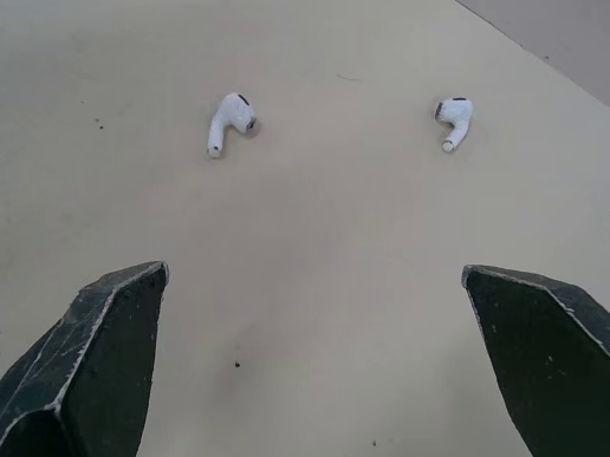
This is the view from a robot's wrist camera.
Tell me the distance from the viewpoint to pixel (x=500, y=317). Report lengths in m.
Depth: 0.091 metres.
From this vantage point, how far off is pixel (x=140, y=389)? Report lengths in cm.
8.0 centimetres or so.
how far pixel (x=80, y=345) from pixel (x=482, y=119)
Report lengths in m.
About 0.203 metres apart.
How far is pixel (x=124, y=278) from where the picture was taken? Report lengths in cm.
I'd estimate 8.4 centimetres.
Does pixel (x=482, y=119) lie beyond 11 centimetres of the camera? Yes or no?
yes
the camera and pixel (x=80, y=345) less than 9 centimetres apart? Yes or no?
yes
